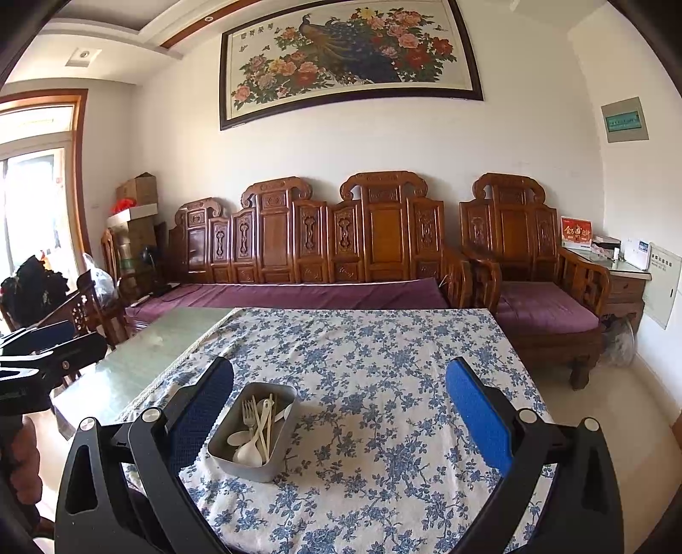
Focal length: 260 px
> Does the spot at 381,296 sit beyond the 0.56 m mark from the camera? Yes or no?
Yes
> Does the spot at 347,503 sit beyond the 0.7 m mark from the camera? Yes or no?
No
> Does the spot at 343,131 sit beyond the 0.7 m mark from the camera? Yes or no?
Yes
